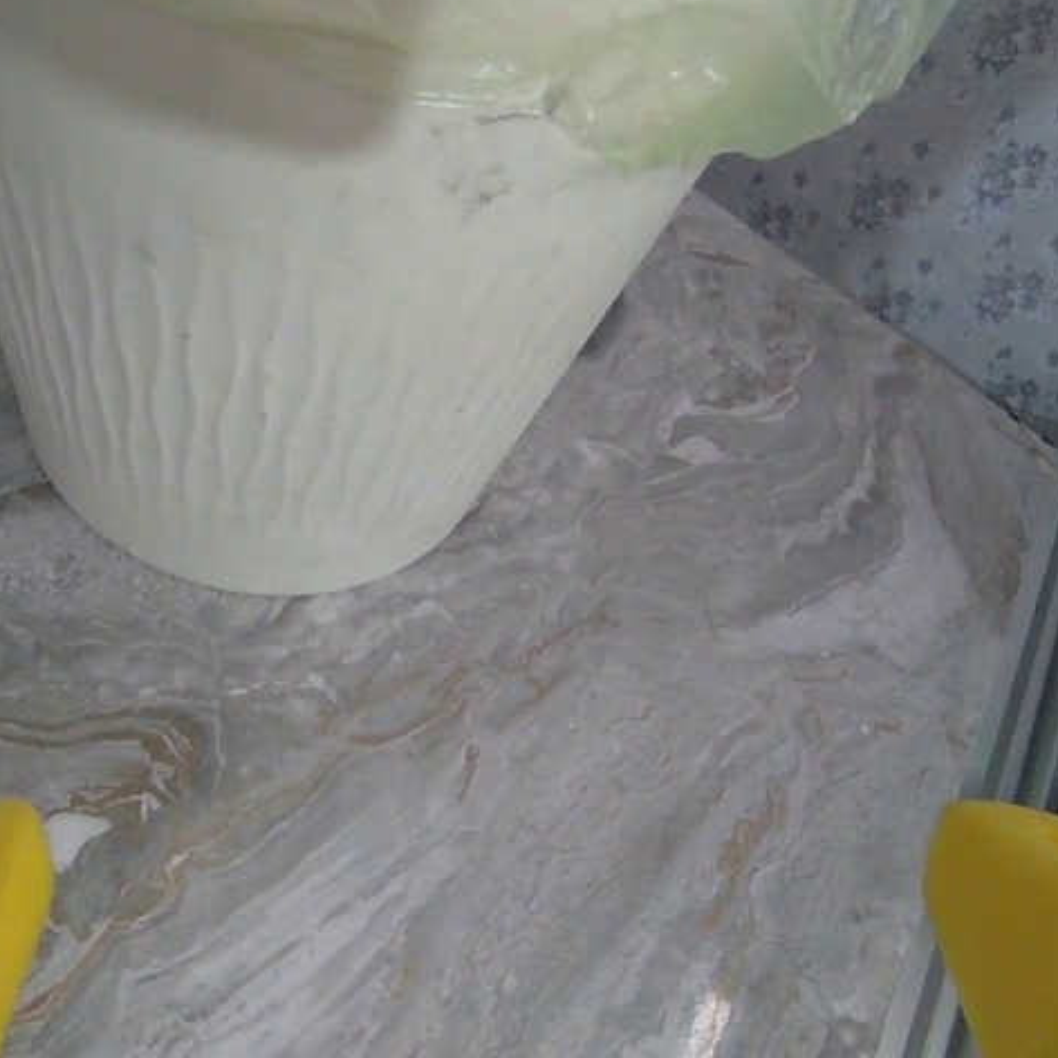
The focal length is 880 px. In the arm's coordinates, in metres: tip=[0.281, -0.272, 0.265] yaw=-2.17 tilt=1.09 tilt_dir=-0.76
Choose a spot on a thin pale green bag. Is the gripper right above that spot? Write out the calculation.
Thin pale green bag: at (731, 72)
Where the gripper would land: (276, 1050)
Gap right in the picture ≈ 0.044 m
Gap up in the picture ≈ 0.144 m
Picture right, in the arm's axes = (cos(yaw), sin(yaw)) = (cos(-2.17), sin(-2.17)) = (-0.564, -0.826)
Picture up, in the arm's axes = (-sin(yaw), cos(yaw)) = (0.826, -0.564)
Move = gap right × picture right + gap up × picture up = 0.044 × (-0.564, -0.826) + 0.144 × (0.826, -0.564) = (0.094, -0.118) m
Goal = tip + move = (0.281, -0.272) + (0.094, -0.118) = (0.375, -0.390) m
Length of the move = √(0.094² + (-0.118)²) = 0.151 m
Lined up (within 0.02 m)? 0.151 ≥ 0.02, so no
